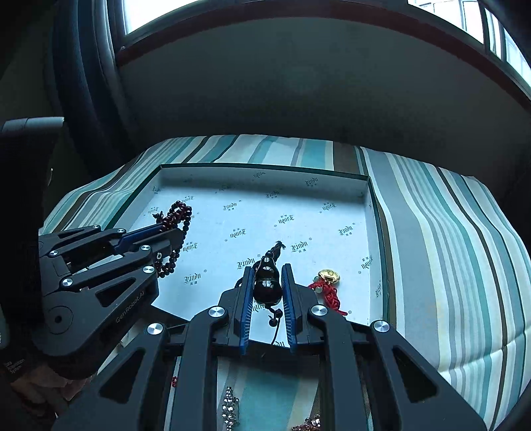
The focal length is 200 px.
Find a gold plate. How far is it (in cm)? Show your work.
Position in the image: (329, 276)
Endpoints: (319, 270), (339, 280)
Span in the image = sqrt((339 - 319)^2 + (280 - 270)^2) = 22 px
Real span: about 2.1 cm
Depth = focal length * real span / span in the image = 200 * 2.1 / 22 = 19.1 cm
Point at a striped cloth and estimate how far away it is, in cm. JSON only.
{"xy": [430, 262], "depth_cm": 18.2}
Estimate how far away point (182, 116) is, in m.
0.670
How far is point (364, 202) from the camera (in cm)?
24.9
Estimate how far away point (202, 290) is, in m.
0.189
